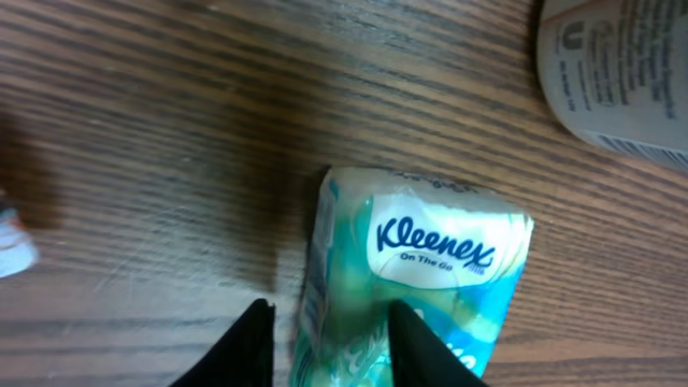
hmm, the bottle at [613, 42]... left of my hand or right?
right
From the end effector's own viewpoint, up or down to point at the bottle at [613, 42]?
up
